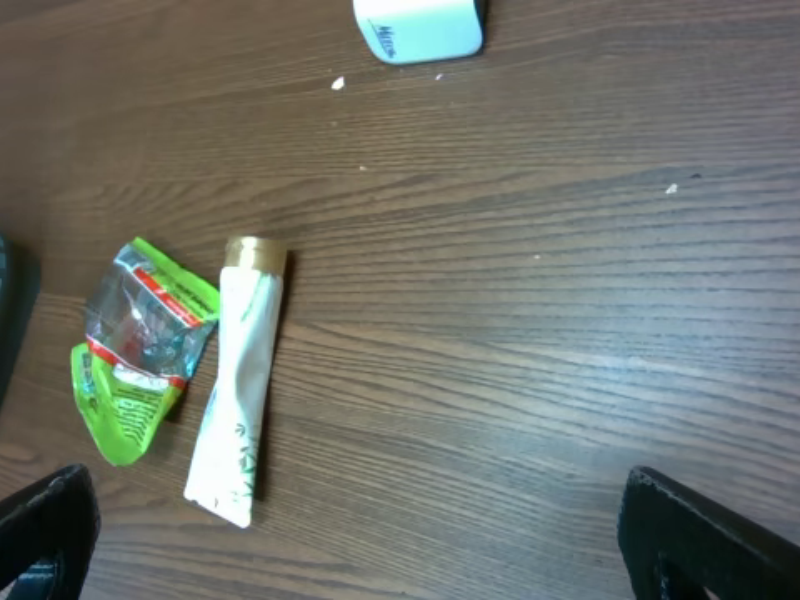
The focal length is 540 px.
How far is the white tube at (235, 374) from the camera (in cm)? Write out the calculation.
True size ≈ 20.8 cm
Endpoints: (216, 512), (254, 238)
Size in pixels = sqrt((254 - 216)^2 + (512 - 238)^2) = 277 px
Depth = focal length * true size / size in pixels = 540 * 20.8 / 277 = 40.5 cm
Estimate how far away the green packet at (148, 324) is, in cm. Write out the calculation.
True size ≈ 15.4 cm
Endpoints: (87, 425), (183, 268)
Size in pixels = sqrt((183 - 87)^2 + (425 - 268)^2) = 184 px
Depth = focal length * true size / size in pixels = 540 * 15.4 / 184 = 45.2 cm
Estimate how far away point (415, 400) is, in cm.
37.3
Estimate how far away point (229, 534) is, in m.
0.420
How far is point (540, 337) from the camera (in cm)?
34.3
